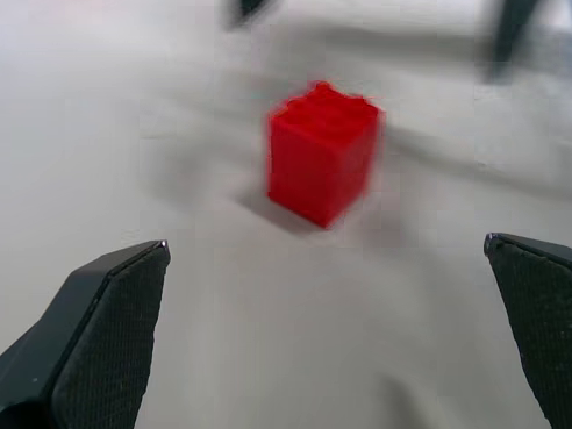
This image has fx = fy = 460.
From point (164, 179) to the red cube at (322, 156) it is 2.9 inches.
In camera coordinates, the red cube at (322, 156) has a depth of 6.0 inches.
In this image, the depth of point (174, 183) is roughly 7.5 inches.
